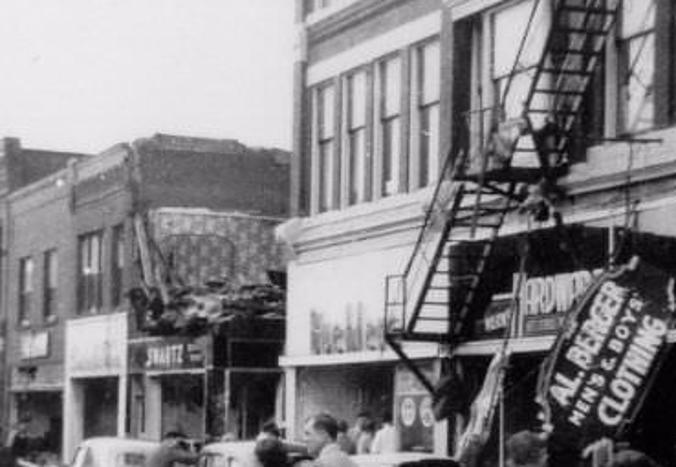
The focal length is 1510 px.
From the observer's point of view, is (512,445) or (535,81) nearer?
(512,445)

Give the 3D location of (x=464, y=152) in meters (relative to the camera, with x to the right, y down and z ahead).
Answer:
(1.44, -0.92, 17.38)

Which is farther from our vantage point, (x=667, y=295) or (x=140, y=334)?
(x=140, y=334)

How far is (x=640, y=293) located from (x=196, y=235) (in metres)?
7.05

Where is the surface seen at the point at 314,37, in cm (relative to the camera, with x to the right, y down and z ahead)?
(-31, -253, 1961)

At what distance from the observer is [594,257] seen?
54.3 ft

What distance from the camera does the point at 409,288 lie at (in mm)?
18036

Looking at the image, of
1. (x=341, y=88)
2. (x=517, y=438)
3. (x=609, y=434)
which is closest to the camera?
(x=517, y=438)

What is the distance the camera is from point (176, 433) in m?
19.1

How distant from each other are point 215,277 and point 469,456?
19.7ft

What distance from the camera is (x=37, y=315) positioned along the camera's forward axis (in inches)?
861

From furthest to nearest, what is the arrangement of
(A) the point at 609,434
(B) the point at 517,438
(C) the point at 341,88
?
(C) the point at 341,88, (A) the point at 609,434, (B) the point at 517,438

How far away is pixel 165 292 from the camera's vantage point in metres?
19.4

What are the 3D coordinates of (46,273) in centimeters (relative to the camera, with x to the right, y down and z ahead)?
(-452, 62, 2317)

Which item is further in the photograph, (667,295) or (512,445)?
(667,295)

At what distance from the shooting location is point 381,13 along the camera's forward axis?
19.3 metres

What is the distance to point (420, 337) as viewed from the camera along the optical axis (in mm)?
16861

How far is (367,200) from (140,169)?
3490 mm

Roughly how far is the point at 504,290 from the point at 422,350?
135 centimetres

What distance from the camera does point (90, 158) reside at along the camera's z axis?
66.3 ft

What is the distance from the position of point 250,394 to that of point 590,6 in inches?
274

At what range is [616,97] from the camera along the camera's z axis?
17.0 meters

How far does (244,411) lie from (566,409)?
623cm
